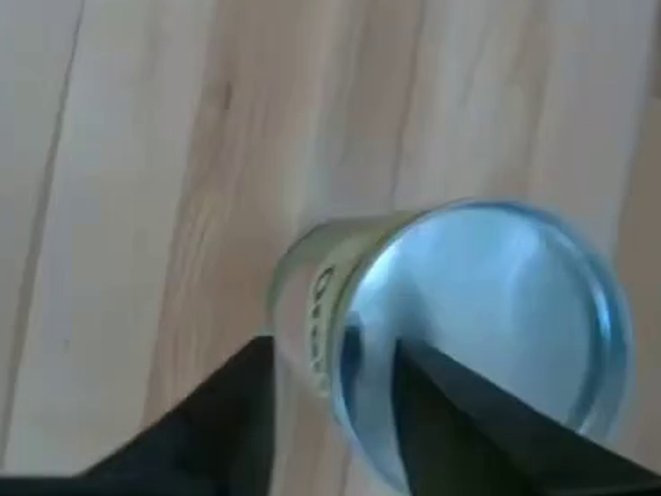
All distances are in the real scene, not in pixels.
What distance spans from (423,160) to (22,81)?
0.143m

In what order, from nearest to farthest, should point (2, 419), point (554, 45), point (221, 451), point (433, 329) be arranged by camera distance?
point (221, 451), point (433, 329), point (2, 419), point (554, 45)

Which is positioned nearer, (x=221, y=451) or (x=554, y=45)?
(x=221, y=451)

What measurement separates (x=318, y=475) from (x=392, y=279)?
130mm

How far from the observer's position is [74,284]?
0.190 m

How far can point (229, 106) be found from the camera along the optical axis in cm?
20.4

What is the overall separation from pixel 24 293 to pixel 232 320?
0.232 ft

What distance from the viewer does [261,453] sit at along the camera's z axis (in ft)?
0.248

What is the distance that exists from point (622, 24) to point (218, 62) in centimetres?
16.3

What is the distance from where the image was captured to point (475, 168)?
22.8 centimetres

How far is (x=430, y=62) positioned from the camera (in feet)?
0.733

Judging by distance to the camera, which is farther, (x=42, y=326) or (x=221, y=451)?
(x=42, y=326)

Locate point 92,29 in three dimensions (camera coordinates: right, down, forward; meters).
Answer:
(-0.081, -0.074, 0.192)

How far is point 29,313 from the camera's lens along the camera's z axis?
0.186 meters

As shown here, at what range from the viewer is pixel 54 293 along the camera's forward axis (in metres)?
0.188

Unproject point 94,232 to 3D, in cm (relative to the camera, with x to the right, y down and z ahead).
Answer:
(-8.0, -0.5, 19.1)

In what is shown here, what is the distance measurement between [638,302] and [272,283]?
151mm

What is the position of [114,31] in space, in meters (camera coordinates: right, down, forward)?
(-0.074, -0.074, 0.194)

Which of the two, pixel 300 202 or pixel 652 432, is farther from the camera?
pixel 652 432

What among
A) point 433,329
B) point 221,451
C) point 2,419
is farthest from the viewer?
point 2,419

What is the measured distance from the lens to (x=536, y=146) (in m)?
0.234

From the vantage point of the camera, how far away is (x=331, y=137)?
0.700ft
